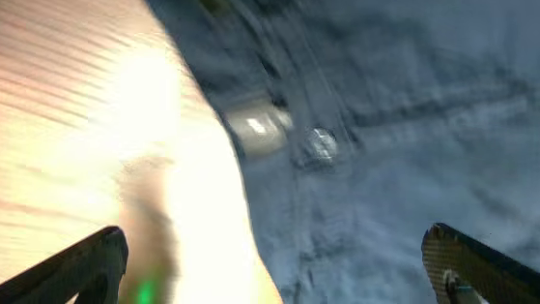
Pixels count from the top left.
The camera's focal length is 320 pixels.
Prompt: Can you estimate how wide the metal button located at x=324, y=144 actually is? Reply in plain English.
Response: Approximately 19mm.

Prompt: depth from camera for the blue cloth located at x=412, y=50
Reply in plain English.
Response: That's 209mm.

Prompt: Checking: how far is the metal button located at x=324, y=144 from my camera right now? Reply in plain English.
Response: Depth: 231mm.

